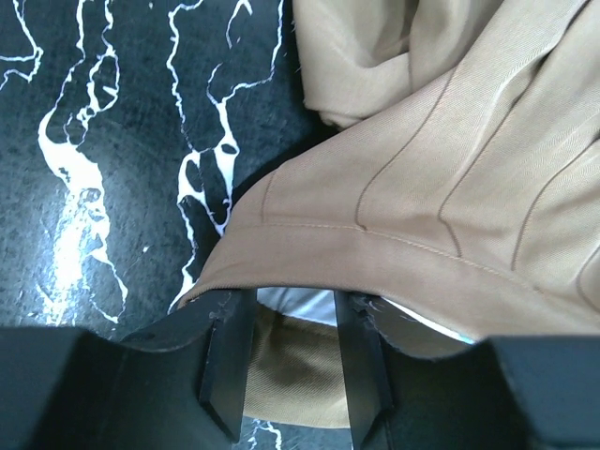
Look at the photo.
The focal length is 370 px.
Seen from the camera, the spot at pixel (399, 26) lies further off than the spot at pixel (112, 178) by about 3.2 centimetres.
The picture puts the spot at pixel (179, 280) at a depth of 16.4 centimetres.
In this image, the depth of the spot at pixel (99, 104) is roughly 14.8 centimetres.
